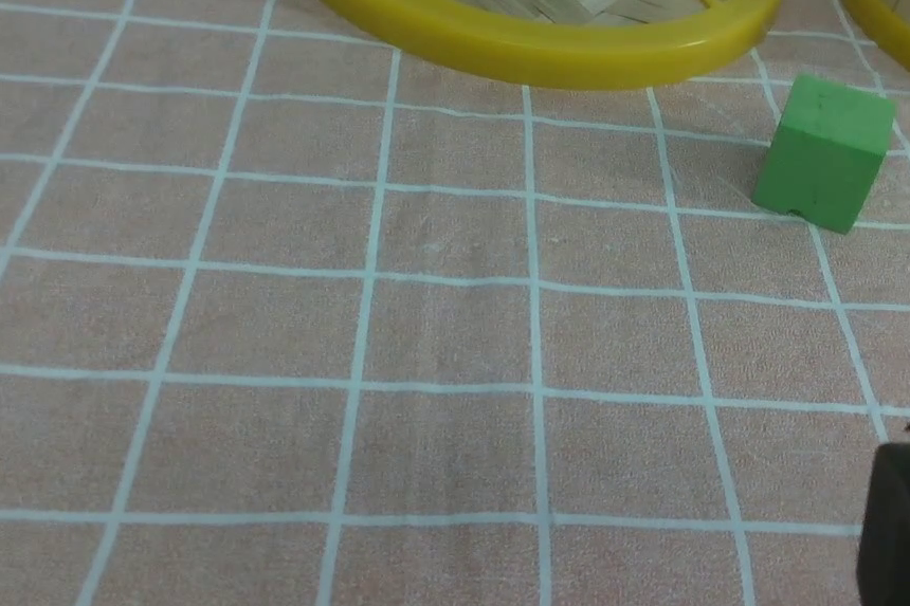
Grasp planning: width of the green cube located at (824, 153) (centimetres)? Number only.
3.6
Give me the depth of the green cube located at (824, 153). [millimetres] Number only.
312
